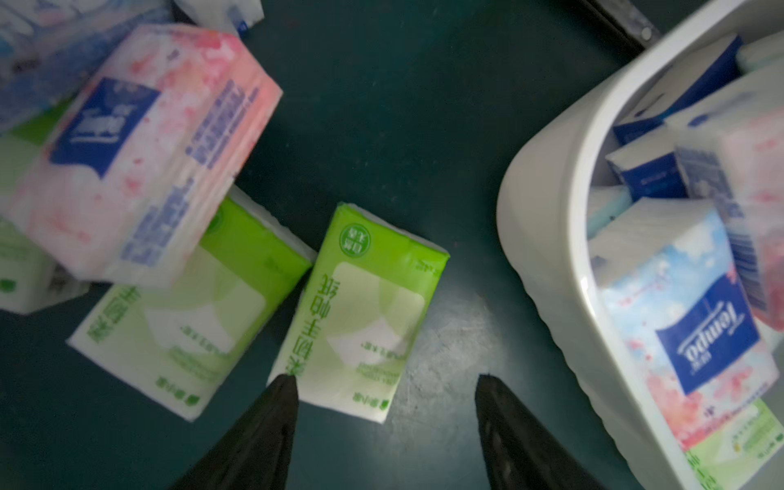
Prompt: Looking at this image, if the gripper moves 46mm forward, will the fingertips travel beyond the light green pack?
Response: yes

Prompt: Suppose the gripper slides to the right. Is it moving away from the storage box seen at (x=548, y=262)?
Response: no

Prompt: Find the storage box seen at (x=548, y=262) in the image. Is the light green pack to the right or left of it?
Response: left

